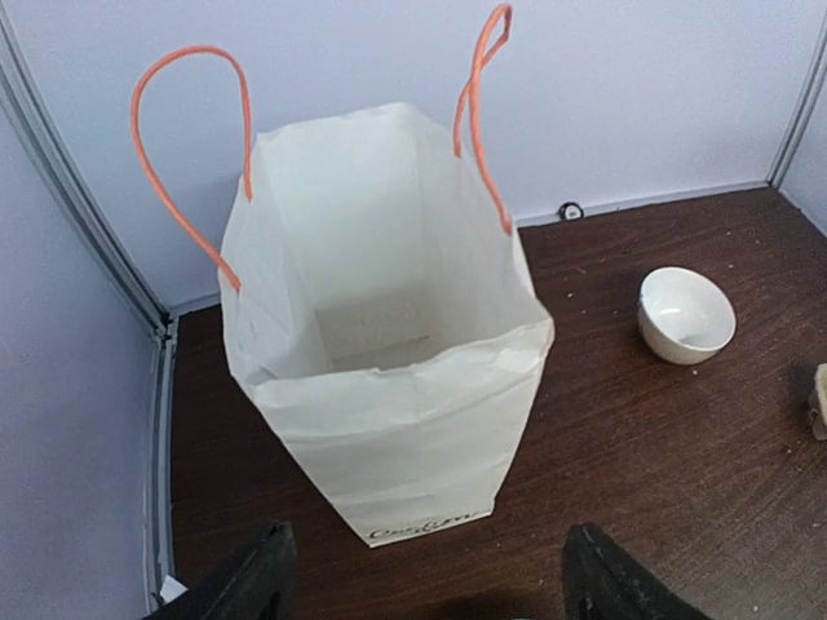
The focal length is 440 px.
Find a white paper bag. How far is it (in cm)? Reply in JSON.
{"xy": [389, 332], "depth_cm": 45.0}
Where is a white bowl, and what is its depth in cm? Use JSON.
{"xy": [685, 313], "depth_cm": 44.9}
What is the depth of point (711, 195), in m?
0.644
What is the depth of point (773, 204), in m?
0.632
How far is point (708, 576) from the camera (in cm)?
29.3
